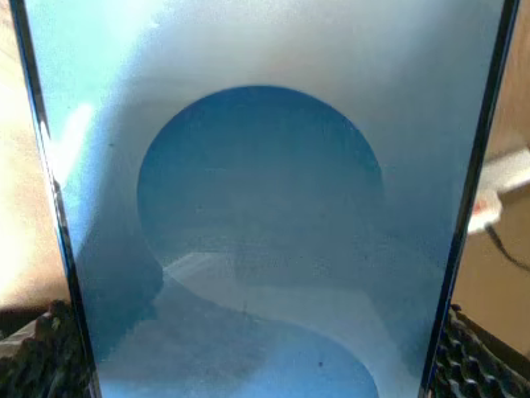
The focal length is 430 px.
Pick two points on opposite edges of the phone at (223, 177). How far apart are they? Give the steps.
Real size ≈ 7.4 cm
Endpoints: (49, 177), (477, 177)
Size in pixels = 477 - 49 = 428 px
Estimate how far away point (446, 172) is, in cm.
7.4
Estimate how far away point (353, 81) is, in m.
0.068
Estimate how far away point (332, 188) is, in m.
0.075
